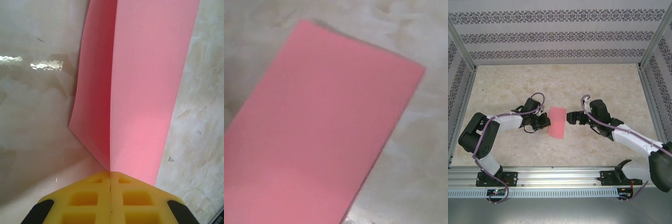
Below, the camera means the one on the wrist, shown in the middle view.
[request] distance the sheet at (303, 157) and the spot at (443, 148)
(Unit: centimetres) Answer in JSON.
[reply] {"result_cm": 8.6}
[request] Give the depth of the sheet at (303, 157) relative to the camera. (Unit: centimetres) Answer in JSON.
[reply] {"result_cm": 24.5}
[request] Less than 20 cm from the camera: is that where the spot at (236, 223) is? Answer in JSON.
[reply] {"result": false}
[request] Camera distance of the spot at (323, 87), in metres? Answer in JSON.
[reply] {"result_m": 0.259}
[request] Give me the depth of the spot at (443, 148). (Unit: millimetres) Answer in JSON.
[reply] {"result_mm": 215}
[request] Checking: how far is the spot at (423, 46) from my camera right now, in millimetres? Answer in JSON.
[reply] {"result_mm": 242}
